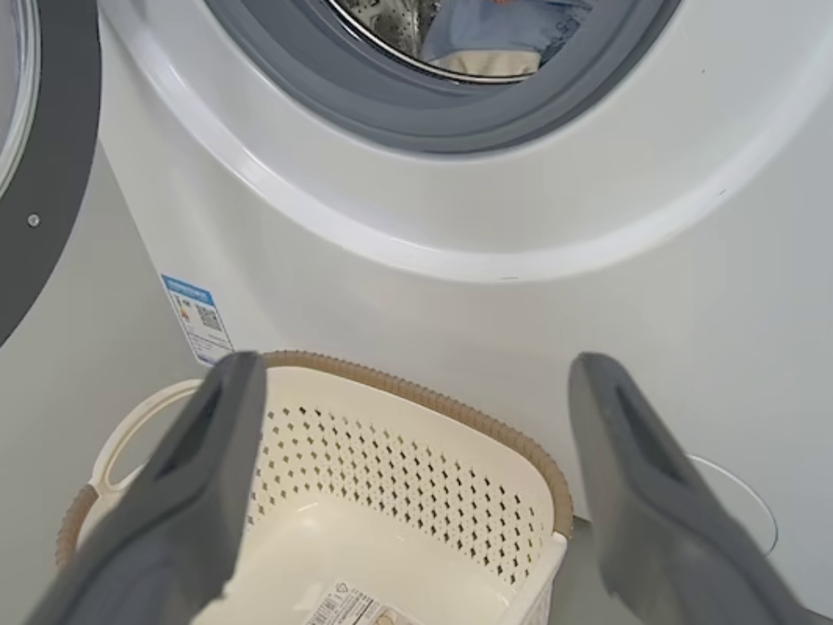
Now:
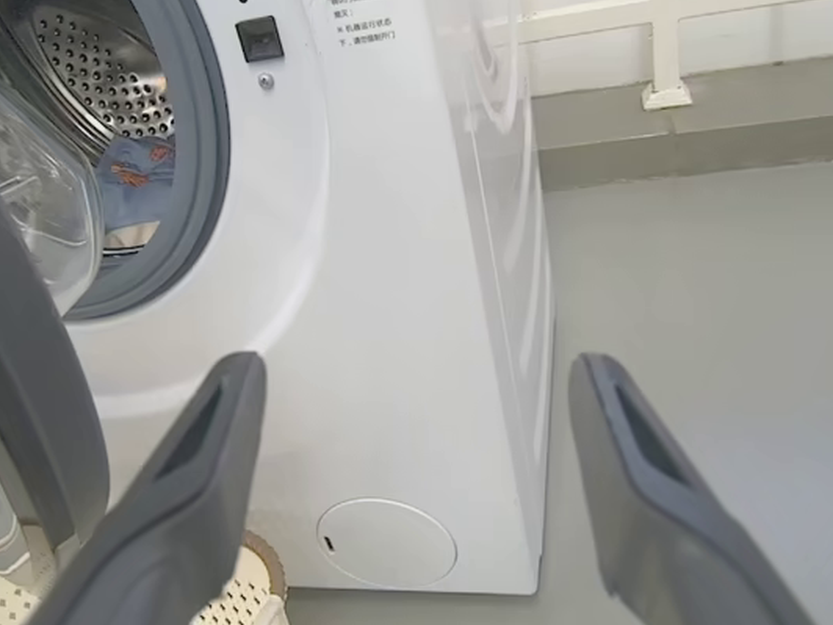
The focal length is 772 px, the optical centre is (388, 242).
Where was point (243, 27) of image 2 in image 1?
out of view
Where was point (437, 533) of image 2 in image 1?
[765, 510]
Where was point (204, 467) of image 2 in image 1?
on the gripper
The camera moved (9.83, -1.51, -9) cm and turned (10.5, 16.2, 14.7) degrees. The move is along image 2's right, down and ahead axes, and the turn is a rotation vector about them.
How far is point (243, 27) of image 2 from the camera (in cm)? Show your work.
In image 1: out of view, so can't triangulate
Depth by eye ≈ 39.6 cm
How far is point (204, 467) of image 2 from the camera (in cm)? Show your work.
In image 1: it moves with the camera, so can't triangulate
Depth by eye ≈ 8.0 cm
